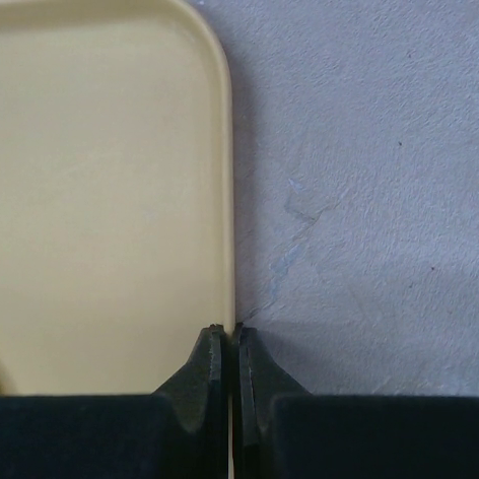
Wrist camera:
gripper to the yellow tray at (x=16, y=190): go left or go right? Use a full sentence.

Measured against the claw, the yellow tray at (x=16, y=190) lies left.

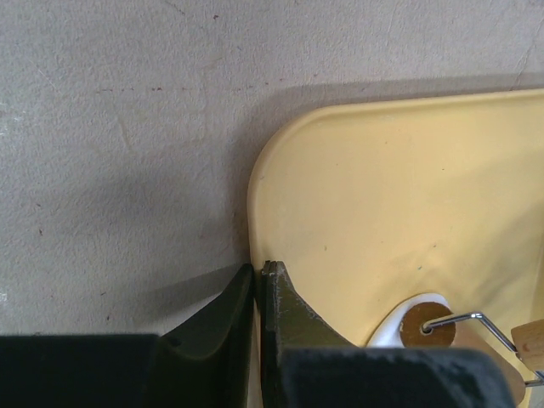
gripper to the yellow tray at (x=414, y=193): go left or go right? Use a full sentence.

Measured against the claw, the yellow tray at (x=414, y=193) lies right.

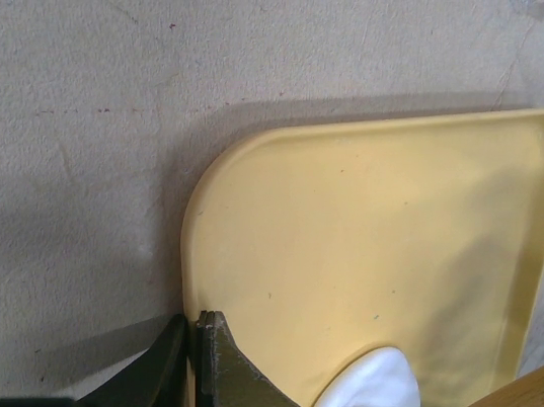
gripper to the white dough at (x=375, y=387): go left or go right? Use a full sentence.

Measured against the claw, the white dough at (x=375, y=387) lies right.

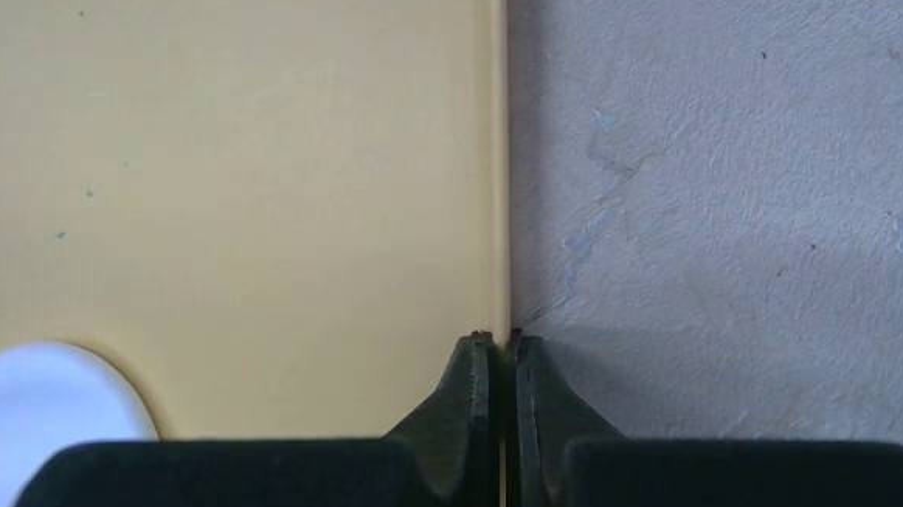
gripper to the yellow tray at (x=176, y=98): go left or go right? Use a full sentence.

Measured against the claw, the yellow tray at (x=176, y=98) lies left.

